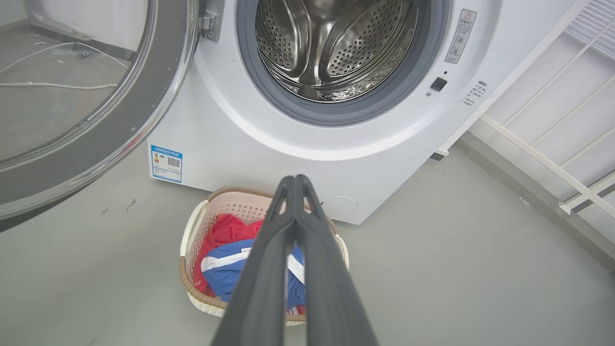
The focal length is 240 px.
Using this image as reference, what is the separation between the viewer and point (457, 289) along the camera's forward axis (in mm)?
733

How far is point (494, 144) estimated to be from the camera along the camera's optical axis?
1.649 meters

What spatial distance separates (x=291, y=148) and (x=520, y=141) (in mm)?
1769

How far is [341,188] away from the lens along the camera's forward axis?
613mm

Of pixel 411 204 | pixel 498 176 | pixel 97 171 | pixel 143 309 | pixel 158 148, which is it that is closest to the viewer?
pixel 97 171

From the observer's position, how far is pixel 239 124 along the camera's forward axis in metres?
0.478

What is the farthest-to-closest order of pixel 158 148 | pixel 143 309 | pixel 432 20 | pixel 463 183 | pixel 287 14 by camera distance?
1. pixel 463 183
2. pixel 287 14
3. pixel 158 148
4. pixel 143 309
5. pixel 432 20

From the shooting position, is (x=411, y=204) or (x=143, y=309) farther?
(x=411, y=204)

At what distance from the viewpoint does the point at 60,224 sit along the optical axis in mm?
470

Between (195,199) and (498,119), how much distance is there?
6.343ft

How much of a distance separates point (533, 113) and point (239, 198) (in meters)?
1.890

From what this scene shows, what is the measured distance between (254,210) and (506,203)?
1.418 meters

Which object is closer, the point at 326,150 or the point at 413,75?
the point at 413,75

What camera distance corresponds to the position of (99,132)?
260mm

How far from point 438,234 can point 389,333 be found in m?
0.463

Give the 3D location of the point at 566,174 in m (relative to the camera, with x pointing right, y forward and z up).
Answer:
(1.606, 1.367, -0.047)

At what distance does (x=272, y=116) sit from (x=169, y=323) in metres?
0.440

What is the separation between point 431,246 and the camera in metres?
0.829

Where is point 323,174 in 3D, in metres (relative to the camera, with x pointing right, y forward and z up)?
(0.042, 0.573, -0.019)

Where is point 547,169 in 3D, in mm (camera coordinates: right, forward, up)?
(1577, 1468, -21)

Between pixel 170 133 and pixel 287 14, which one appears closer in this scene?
pixel 170 133

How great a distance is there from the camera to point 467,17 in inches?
14.09

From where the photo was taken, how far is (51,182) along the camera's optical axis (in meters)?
0.222
